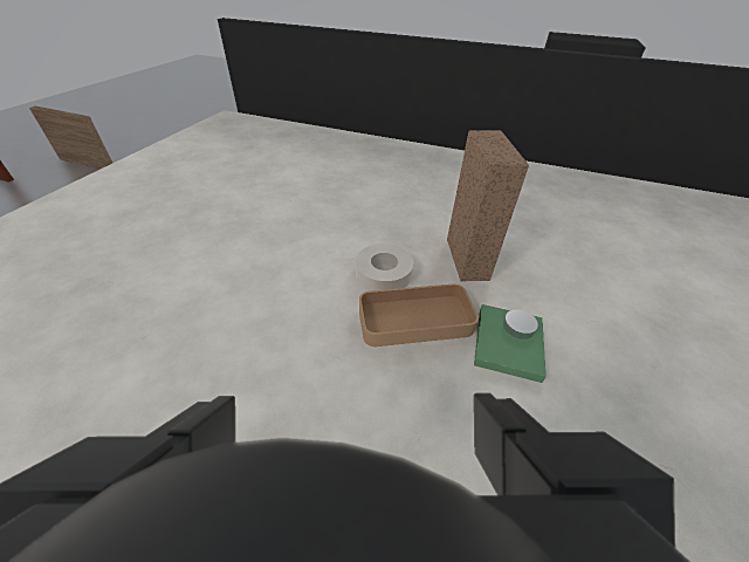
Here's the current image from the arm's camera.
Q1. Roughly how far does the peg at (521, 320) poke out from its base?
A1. Approx. 0.9 cm

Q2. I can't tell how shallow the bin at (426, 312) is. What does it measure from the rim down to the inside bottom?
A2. Approx. 1.7 cm

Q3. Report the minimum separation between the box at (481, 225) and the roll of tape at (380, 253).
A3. Approx. 5.5 cm

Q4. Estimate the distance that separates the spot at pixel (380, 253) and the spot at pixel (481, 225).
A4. Approx. 12.1 cm

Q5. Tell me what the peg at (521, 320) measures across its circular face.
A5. Approx. 3.1 cm

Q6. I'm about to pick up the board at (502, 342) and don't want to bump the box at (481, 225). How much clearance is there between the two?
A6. Approx. 4.6 cm

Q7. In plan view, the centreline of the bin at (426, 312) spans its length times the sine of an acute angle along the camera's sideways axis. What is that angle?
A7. Approx. 80 deg

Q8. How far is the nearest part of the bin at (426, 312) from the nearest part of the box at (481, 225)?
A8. Approx. 2.7 cm

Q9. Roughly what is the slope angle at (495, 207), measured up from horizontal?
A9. Approx. 90 deg

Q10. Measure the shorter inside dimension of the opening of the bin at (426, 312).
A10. Approx. 5.4 cm

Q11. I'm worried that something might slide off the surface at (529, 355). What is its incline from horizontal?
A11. Approx. 0 deg

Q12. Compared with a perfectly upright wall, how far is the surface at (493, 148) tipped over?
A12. Approx. 90 deg

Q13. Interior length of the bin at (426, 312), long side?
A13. Approx. 11.1 cm

